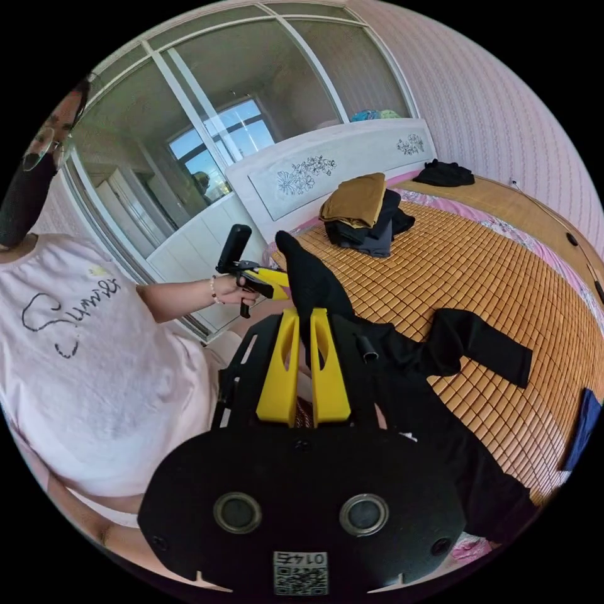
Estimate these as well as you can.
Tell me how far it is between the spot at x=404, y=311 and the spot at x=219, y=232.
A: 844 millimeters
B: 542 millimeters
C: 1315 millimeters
C
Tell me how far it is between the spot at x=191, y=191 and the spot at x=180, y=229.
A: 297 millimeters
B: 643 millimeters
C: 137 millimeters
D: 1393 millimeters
A
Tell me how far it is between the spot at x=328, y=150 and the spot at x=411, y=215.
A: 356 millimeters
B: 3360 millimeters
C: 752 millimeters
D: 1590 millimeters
C
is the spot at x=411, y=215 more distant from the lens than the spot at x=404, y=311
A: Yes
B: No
A
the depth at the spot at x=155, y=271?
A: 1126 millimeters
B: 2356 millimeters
A
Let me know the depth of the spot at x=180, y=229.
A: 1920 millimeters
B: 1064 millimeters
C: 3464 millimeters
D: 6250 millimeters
B
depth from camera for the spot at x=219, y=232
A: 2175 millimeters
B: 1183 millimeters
B
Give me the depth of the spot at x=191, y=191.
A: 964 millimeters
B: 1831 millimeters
A
